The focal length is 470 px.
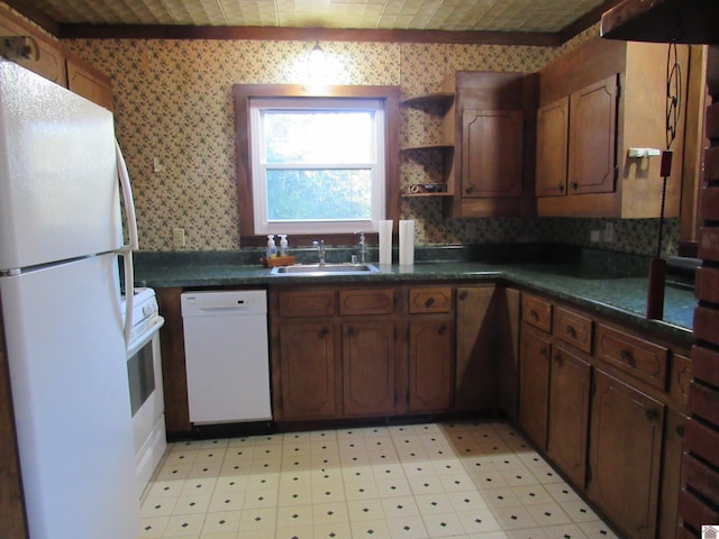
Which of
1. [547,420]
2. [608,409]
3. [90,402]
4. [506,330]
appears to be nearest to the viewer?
[90,402]

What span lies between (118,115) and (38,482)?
252 cm

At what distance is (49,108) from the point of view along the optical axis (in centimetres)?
121

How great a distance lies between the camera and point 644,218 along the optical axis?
7.72ft

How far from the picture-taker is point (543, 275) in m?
2.61

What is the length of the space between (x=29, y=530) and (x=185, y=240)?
218 centimetres

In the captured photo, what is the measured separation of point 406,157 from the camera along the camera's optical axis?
10.7 feet

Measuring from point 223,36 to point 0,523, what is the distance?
2.83m

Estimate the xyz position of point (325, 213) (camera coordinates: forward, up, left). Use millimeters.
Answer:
(3262, 383, 236)

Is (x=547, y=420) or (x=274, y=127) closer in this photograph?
(x=547, y=420)

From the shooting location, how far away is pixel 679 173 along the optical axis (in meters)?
2.17

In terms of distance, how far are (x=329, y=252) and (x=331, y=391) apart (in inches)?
37.7

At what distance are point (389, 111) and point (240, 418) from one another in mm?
2149

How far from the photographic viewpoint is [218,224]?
3.15 metres

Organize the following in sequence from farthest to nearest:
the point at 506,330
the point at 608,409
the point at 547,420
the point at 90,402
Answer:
the point at 506,330
the point at 547,420
the point at 608,409
the point at 90,402

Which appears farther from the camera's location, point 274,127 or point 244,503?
point 274,127

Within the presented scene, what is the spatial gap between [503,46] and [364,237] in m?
1.61

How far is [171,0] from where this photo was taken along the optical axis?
8.63 ft

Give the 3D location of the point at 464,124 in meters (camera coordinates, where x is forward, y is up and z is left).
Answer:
(2.99, 0.92, -0.66)

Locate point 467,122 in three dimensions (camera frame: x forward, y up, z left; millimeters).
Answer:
(2988, 925, -684)

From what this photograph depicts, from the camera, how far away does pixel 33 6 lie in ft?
8.63

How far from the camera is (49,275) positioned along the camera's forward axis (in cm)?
119

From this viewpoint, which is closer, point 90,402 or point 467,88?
point 90,402
